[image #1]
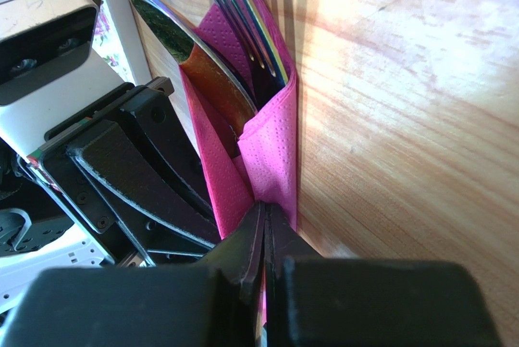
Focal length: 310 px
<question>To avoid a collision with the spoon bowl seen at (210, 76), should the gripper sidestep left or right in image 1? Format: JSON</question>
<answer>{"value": "right"}</answer>
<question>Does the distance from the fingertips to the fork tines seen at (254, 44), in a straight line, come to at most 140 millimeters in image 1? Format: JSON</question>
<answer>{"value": true}</answer>
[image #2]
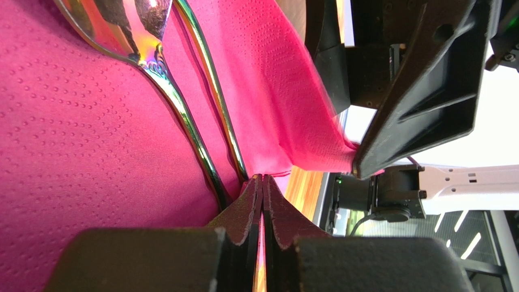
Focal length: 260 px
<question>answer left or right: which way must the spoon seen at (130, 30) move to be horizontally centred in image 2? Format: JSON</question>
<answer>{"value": "right"}</answer>
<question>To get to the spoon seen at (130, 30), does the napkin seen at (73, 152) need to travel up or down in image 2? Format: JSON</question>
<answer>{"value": "up"}</answer>
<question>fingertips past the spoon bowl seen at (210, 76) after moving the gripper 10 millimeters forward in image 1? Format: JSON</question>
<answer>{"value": false}</answer>
